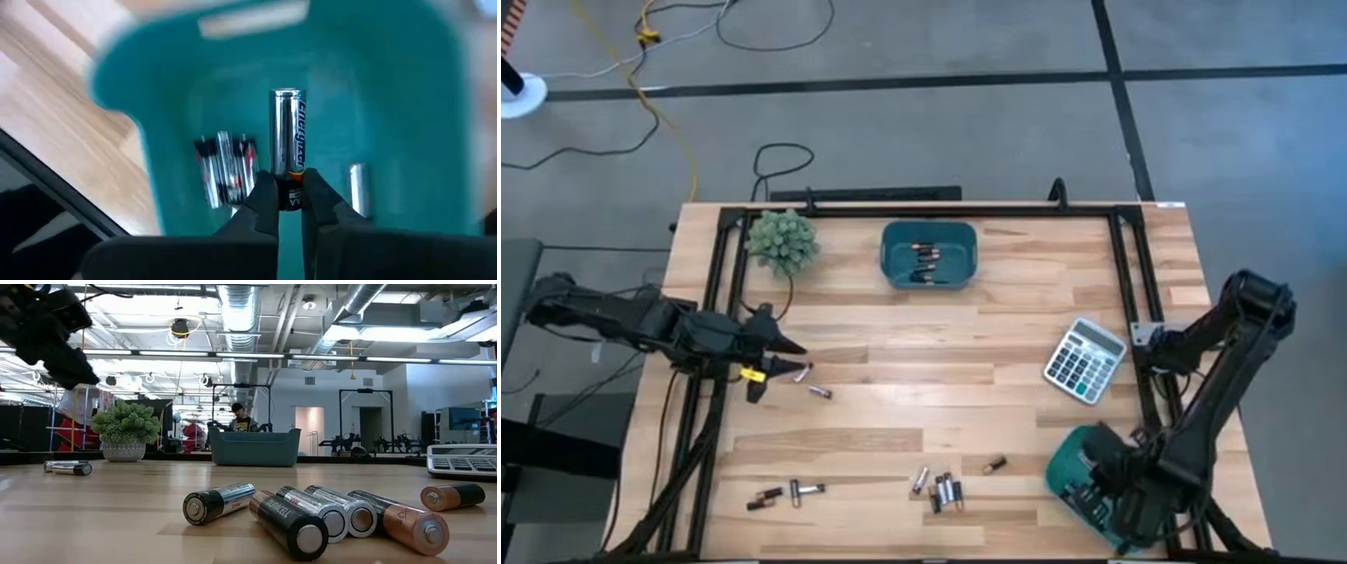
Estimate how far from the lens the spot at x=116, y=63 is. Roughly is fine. Roughly 0.18 metres.
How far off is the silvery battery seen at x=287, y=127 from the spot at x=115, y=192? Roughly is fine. Roughly 0.18 metres.
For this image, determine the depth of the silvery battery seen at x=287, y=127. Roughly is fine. Roughly 0.09 metres.
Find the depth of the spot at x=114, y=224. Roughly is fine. Roughly 0.21 metres.
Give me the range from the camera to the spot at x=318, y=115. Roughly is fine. Roughly 0.17 metres.
